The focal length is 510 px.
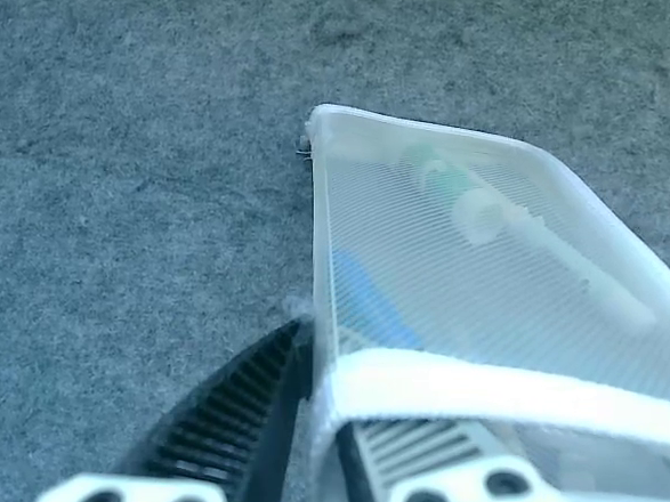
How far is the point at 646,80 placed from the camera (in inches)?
11.73

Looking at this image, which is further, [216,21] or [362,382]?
[216,21]

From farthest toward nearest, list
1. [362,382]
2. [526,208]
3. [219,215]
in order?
[219,215] → [526,208] → [362,382]

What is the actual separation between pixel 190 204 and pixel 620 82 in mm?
255

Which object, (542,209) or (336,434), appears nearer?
(336,434)

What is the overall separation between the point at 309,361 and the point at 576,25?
0.944 ft

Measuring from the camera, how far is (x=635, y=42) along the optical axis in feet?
0.998

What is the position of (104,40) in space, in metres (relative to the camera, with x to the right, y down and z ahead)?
(-0.135, -0.124, 0.306)

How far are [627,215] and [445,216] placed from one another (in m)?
0.118

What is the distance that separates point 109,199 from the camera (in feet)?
0.939

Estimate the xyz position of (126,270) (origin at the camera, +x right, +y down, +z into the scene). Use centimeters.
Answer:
(-11.1, 1.1, 27.7)

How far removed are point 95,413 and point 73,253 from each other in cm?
8.5

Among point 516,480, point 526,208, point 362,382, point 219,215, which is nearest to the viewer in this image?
point 516,480

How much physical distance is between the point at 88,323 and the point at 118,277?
27 millimetres

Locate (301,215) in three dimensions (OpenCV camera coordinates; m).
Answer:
(-0.018, -0.020, 0.283)

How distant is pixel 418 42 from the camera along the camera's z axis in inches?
12.09

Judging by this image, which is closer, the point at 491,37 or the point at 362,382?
the point at 362,382

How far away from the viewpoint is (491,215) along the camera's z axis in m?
0.238

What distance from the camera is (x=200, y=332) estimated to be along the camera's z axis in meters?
0.267

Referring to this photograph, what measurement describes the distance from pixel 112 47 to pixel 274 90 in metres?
0.099

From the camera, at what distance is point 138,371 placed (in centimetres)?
26.3

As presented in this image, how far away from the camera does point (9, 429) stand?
0.846 feet

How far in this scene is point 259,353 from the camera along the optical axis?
11.5cm
